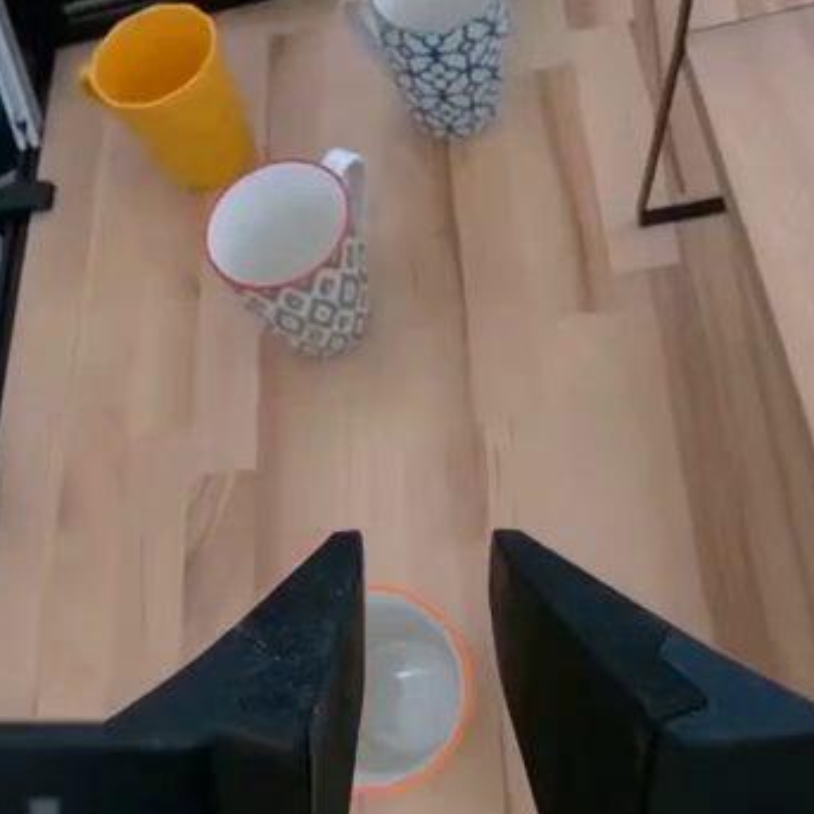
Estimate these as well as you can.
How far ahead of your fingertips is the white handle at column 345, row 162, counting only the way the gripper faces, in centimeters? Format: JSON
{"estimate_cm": 37.0}

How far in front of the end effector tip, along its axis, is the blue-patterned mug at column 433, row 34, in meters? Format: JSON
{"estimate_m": 0.403}

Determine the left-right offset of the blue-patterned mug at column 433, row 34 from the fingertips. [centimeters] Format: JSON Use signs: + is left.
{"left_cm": -3.2}

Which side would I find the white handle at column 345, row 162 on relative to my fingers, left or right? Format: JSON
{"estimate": "left"}

